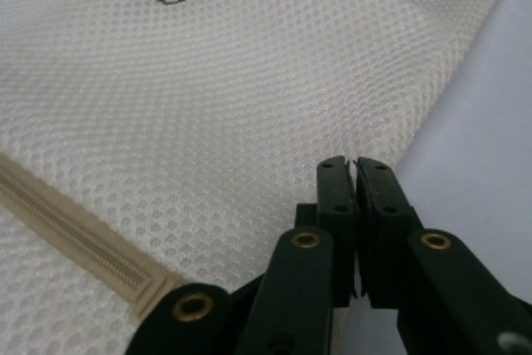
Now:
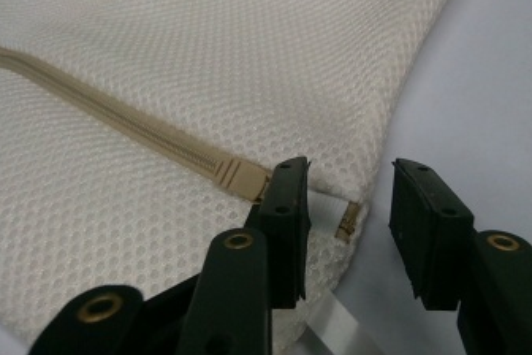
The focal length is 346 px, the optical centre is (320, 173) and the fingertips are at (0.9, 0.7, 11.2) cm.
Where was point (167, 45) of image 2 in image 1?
[105, 94]
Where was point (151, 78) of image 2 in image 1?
[75, 145]
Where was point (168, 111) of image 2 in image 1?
[92, 195]
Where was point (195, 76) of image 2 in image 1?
[125, 143]
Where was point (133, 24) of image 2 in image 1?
[69, 62]
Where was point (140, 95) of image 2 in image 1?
[55, 168]
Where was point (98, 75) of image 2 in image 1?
[2, 131]
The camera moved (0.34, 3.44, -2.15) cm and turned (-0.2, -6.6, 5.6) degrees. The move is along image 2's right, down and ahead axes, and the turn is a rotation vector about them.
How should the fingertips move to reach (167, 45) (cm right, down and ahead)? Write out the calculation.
In image 1: (105, 94)
Lens distortion: small
With the camera's turn undone = (105, 94) rotated by (0.2, 6.6, -5.6) degrees = (150, 116)
Shift in y = 116 - 45 = 71 px
Pixels from centre = 116 - 173 = -57 px
Depth = (focal length * move down - pixels from centre * move ahead) / shift = (346 * 3.44 - (-57) * (-2.15)) / 71 = (1190.24 - 122.55) / 71 = 1067.69 / 71 = 15.0 cm
Right of the camera ~ -6.8 cm
Down from the camera ~ -5.7 cm
Offset = (right, down, depth) - fingertips = (-6.8, -5.7, 15.0) - (0.9, 0.7, 11.2) = (-7.7, -6.4, 3.8) cm
Would the fingertips close on that exact spot? no
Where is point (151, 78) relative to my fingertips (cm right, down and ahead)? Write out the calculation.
In image 1: (75, 145)
Lens distortion: small
With the camera's turn undone = (75, 145) rotated by (0.2, 6.6, -5.6) degrees = (129, 166)
Shift in y = 166 - 78 = 88 px
Pixels from centre = 166 - 173 = -7 px
Depth = (focal length * move down - pixels from centre * move ahead) / shift = (346 * 3.44 - (-7) * (-2.15)) / 88 = (1190.24 - 15.05) / 88 = 1175.19 / 88 = 13.4 cm
Right of the camera = (x - centre x) * depth / focal length = (151 - 320) * 13.4 / 346 = -6.5 cm
Down from the camera = (y - centre y) * depth / focal length = (78 - 173) * 13.4 / 346 = -3.7 cm
Offset = (right, down, depth) - fingertips = (-6.5, -3.7, 13.4) - (0.9, 0.7, 11.2) = (-7.4, -4.4, 2.2) cm
Would the fingertips close on that exact spot? no
